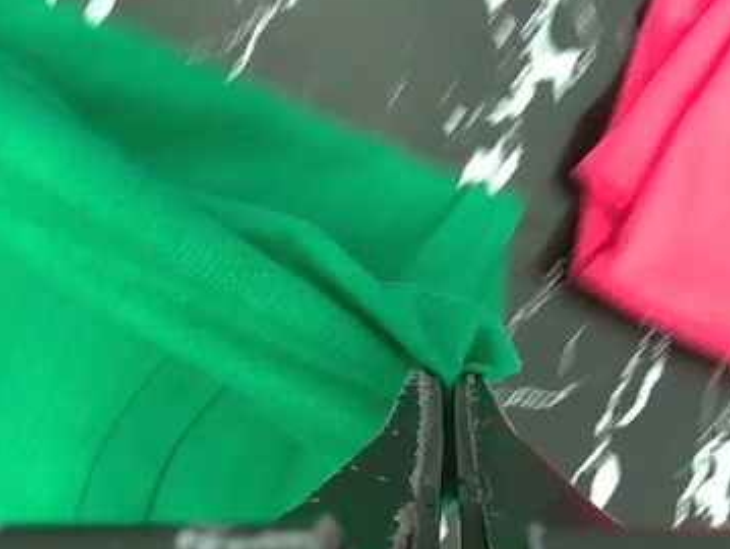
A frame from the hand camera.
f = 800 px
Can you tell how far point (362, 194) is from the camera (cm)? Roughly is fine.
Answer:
26 cm or so.
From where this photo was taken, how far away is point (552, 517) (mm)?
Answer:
It's about 79 mm away.
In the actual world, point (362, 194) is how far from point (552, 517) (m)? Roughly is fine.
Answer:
That's roughly 0.19 m.
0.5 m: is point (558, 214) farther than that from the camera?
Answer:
no
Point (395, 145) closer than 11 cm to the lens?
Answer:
no
